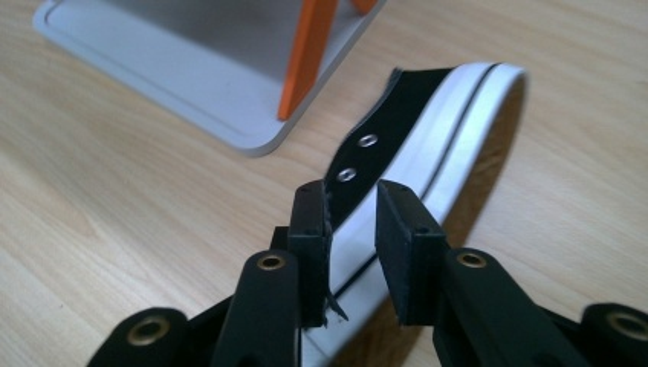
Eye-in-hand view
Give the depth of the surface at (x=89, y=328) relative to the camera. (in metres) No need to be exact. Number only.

0.19

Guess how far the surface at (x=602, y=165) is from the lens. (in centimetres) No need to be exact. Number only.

21

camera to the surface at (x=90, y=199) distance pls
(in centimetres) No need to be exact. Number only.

22

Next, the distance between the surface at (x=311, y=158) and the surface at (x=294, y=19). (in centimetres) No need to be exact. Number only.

12

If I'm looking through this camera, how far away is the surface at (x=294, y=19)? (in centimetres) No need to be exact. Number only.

26

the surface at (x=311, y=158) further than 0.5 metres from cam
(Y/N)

N

